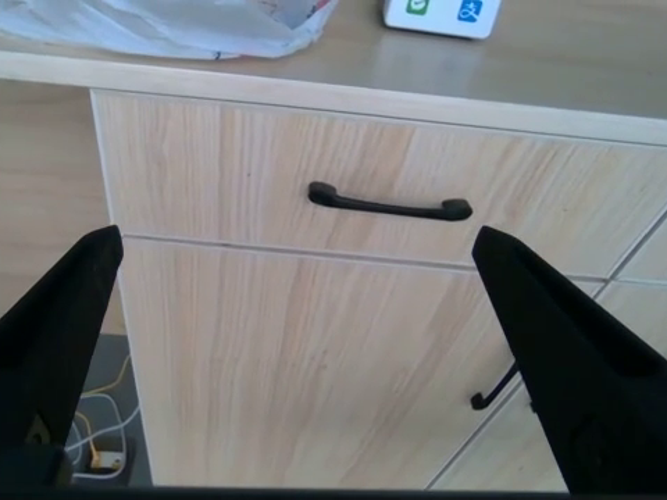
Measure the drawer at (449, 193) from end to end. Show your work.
Real span ≈ 43.5 cm
Edge pixels: (104, 161), (658, 213)
Apparent span = √((658 − 104)² + (213 − 161)²) = 556 px
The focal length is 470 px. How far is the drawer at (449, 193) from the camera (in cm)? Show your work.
Distance = focal length × real span ÷ apparent span = 470 × 43.5 ÷ 556 = 36.8 cm
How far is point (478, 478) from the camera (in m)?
0.723
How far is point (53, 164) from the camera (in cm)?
92.6
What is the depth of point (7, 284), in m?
1.157
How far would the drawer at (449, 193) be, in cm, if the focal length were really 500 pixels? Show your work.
Distance = focal length × real span ÷ apparent span = 500 × 43.5 ÷ 556 = 39.1 cm
